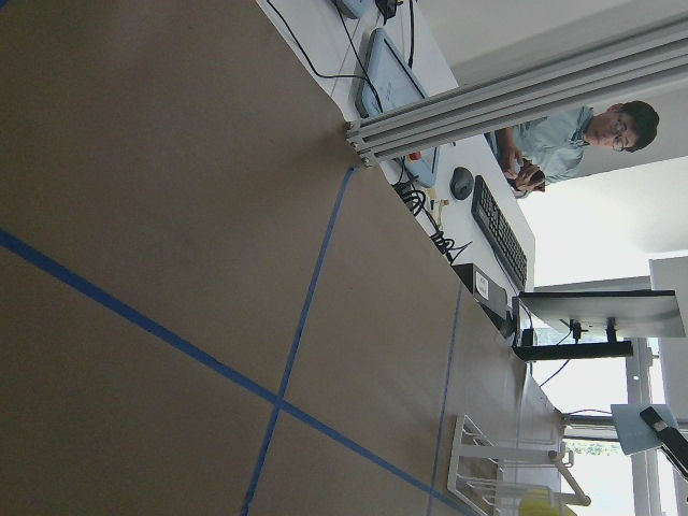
the point at 87,105 depth (from camera): 406 mm
the point at 56,266 distance from viewpoint: 370 mm
range to the point at 493,374: 1082 mm
camera-to-point at 88,120 distance: 405 mm
distance from camera to the point at 15,253: 349 mm
